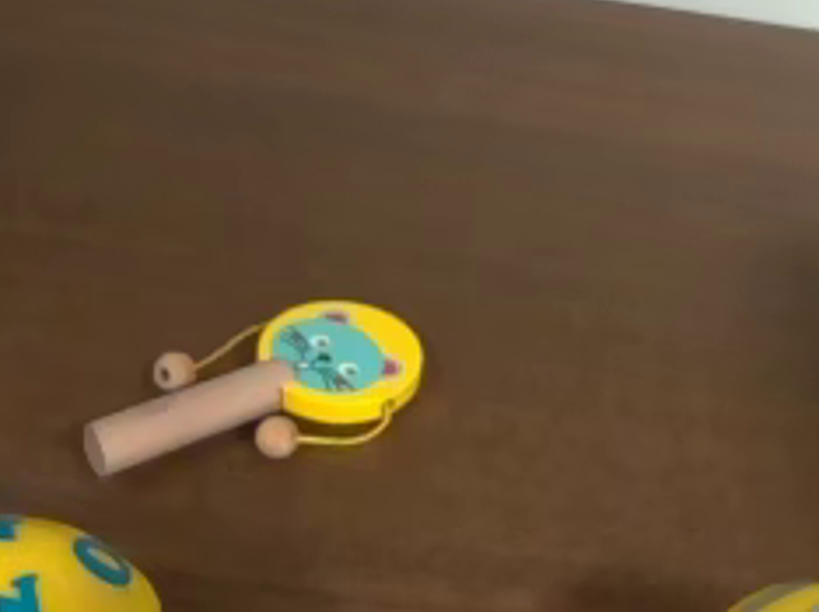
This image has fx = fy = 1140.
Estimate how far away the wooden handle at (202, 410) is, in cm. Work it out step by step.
Actual size ≈ 5.6 cm
Edges: (90, 452), (287, 380)
Apparent size = √((287 - 90)² + (452 - 380)²) = 210 px
Distance = focal length · actual size / apparent size = 1140 · 5.6 / 210 = 30.4 cm
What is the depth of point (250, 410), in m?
0.320
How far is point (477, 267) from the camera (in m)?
0.408
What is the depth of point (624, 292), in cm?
40.4
